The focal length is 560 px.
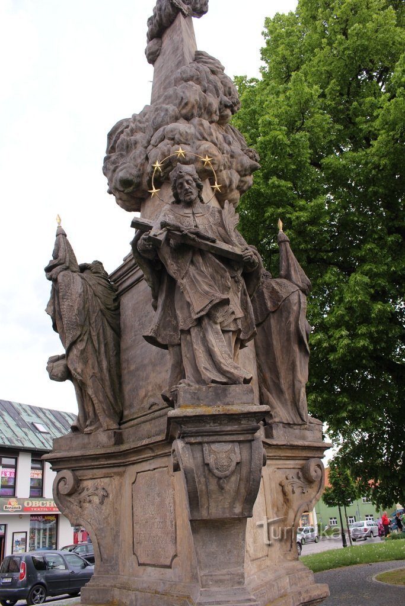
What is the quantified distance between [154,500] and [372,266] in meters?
6.74

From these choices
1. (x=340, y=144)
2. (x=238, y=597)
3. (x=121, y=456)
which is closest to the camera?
(x=238, y=597)

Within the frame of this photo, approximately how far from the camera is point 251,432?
418 cm

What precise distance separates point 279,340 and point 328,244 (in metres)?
6.04

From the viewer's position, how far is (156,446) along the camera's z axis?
519cm

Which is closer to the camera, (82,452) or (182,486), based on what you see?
(182,486)

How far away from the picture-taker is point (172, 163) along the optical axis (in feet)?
20.0

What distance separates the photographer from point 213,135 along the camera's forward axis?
641 centimetres

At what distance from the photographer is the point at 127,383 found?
634 centimetres

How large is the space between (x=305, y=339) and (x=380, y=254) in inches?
204

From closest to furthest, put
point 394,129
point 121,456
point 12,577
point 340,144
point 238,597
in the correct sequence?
point 238,597, point 121,456, point 394,129, point 340,144, point 12,577

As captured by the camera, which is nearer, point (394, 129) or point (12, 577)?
point (394, 129)

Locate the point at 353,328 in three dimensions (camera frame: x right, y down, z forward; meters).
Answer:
(2.74, 0.47, 10.18)

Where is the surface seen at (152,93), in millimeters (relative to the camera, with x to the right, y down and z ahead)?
(-673, -2832, 7590)

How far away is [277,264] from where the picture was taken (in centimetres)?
1156

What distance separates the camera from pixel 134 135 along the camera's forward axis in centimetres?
678

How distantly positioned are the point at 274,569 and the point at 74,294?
353 centimetres

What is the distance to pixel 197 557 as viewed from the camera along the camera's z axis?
4.22 meters

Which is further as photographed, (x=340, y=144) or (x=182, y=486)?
(x=340, y=144)

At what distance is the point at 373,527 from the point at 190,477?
39350 mm

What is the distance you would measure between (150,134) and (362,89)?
862 centimetres

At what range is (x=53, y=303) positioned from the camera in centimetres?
642

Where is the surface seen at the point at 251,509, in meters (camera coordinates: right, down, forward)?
(0.36, 1.53, 4.16)
